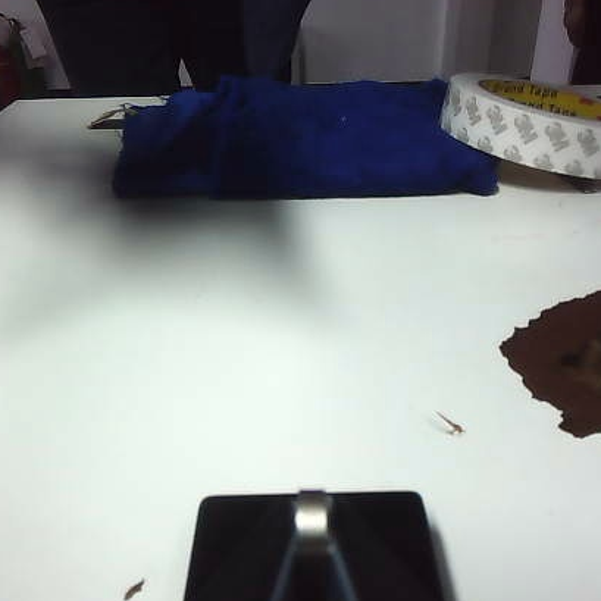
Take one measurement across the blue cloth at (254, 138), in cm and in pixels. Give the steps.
Real size ≈ 19.6 cm
Opposite edges: (124, 138), (450, 138)
Size in pixels = 450 - 124 = 326 px
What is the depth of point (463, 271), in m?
0.27
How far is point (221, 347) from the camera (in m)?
0.23
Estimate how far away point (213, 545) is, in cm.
13.7
